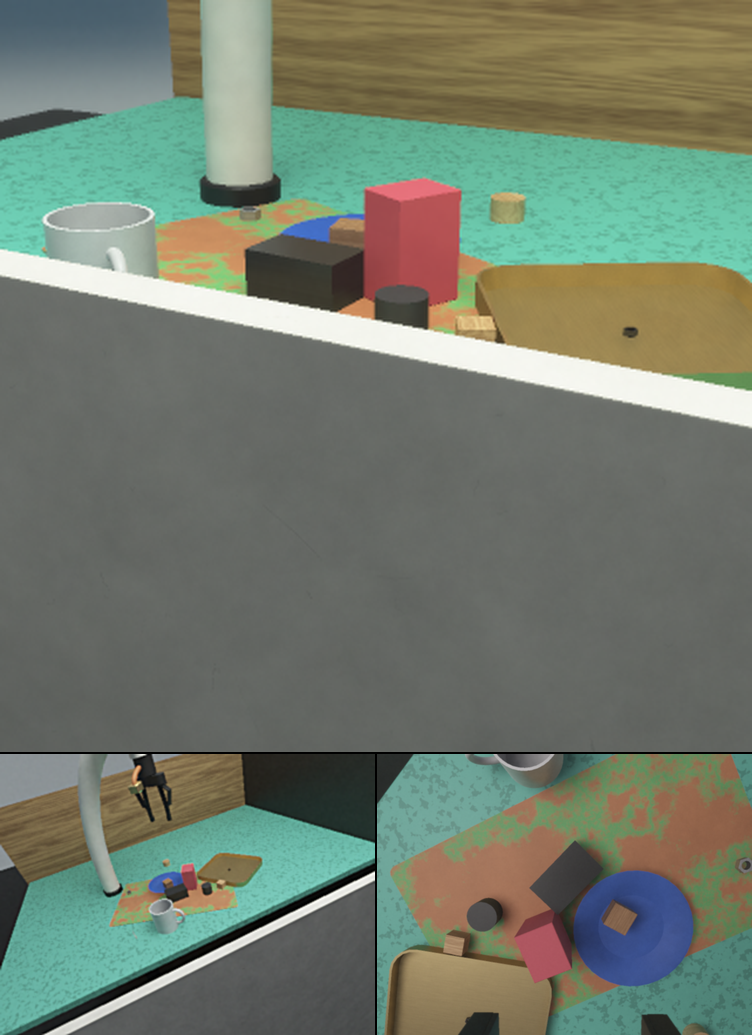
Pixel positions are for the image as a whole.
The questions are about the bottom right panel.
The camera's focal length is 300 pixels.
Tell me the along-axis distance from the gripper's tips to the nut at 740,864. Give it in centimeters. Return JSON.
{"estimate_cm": 30.0}
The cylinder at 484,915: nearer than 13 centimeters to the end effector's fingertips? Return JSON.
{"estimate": false}
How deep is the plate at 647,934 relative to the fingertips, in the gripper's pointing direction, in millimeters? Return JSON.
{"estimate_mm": 309}
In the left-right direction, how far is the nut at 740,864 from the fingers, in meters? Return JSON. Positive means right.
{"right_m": 0.236}
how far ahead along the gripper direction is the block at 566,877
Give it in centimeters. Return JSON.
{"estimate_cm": 26.9}
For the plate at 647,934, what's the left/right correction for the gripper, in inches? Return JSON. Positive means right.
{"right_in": 4.5}
